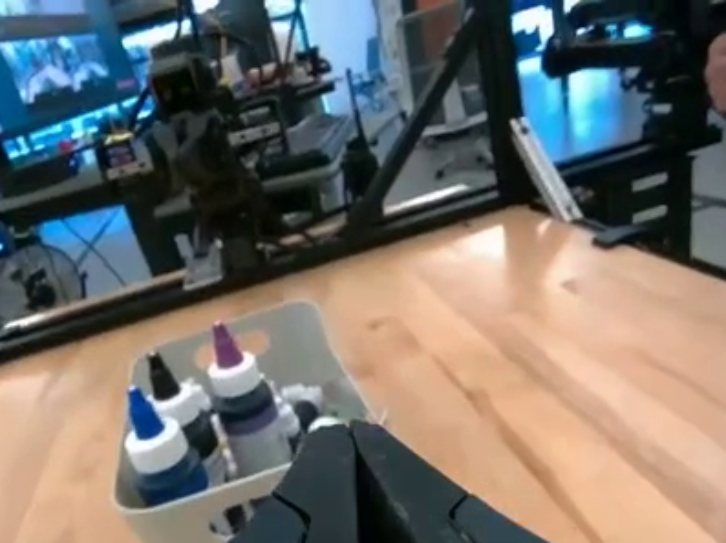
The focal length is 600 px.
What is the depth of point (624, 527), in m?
0.28
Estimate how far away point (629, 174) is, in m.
0.76
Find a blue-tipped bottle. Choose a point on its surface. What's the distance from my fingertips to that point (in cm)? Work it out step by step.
Where the fingertips would meet: at (343, 439), depth: about 11.0 cm
Blue-tipped bottle: at (163, 457), depth: about 27.6 cm
Forward = object depth - fingertip depth = 27.6 - 11.0 = 16.6 cm
Right of the fingertips: about -6.8 cm
Down from the fingertips: about 3.8 cm
Distance = sqrt(forward^2 + right^2 + down^2) = sqrt(16.6^2 + (-6.8)^2 + 3.8^2) = 18.3 cm
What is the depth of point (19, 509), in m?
0.44
